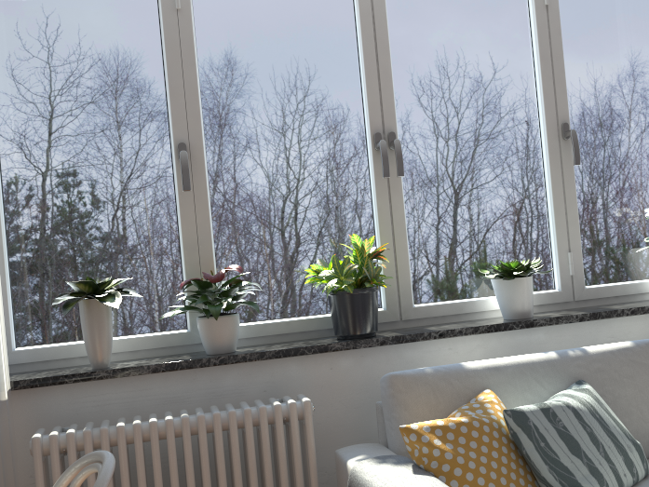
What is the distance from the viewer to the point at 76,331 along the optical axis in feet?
9.95

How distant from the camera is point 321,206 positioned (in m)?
3.23

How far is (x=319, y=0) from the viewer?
3.26 meters

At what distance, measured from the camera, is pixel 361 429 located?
297 centimetres

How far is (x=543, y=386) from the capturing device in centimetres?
272

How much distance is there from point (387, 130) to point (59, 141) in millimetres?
1232

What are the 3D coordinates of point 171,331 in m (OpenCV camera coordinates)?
(-0.56, 0.33, 3.07)

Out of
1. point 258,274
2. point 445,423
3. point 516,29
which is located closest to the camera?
point 445,423

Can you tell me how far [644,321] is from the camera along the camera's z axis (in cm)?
323

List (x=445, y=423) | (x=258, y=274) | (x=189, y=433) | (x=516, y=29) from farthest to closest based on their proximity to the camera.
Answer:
(x=516, y=29) → (x=258, y=274) → (x=189, y=433) → (x=445, y=423)

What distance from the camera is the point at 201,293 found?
115 inches

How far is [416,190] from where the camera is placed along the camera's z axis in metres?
3.32

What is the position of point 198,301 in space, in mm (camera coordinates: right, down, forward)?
(-427, 197, 2834)

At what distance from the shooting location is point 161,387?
284 centimetres

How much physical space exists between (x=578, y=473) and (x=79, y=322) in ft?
5.91

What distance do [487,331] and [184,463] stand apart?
118 centimetres

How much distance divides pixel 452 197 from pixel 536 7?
878 mm

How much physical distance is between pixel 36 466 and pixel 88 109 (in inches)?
50.4

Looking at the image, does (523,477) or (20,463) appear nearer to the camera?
(523,477)

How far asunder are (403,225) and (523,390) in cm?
86

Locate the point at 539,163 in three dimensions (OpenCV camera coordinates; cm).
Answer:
(90, -34, 344)

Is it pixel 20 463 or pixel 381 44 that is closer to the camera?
pixel 20 463

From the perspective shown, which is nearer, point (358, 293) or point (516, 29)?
point (358, 293)
